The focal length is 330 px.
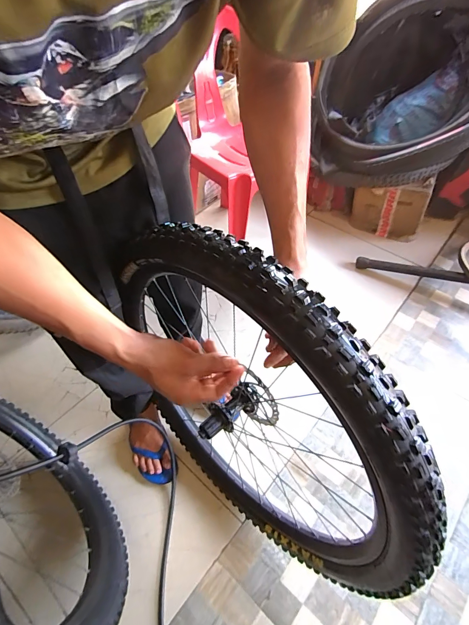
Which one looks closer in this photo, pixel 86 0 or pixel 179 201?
pixel 86 0

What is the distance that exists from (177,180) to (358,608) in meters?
0.97

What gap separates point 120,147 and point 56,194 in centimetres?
11.2

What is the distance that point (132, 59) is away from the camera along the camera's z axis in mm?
241

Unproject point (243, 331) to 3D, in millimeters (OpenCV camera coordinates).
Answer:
(32, 69, 1227)

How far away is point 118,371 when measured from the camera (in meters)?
0.75

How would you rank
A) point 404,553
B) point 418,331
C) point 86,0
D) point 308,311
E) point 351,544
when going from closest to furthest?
point 86,0 < point 308,311 < point 404,553 < point 351,544 < point 418,331

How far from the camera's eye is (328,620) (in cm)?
73.8

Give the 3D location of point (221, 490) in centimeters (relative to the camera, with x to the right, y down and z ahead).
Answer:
(-3.4, 46.5, 87.7)

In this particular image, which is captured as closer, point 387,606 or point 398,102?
point 387,606

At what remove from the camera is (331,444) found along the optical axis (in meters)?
0.95

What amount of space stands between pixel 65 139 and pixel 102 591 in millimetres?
721

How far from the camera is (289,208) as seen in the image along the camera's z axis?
1.387 feet

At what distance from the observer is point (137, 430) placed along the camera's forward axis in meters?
0.95

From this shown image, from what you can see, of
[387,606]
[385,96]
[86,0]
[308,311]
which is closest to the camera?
[86,0]

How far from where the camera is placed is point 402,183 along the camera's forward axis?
4.388 feet

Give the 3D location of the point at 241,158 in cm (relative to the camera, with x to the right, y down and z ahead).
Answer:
(2.8, -58.2, 125.0)

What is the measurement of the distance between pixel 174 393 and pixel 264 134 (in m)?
0.33

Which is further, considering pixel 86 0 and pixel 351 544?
pixel 351 544

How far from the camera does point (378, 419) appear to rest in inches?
13.24

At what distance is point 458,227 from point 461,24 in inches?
29.04

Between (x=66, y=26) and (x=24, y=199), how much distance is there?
304mm

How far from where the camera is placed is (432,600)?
0.75 m
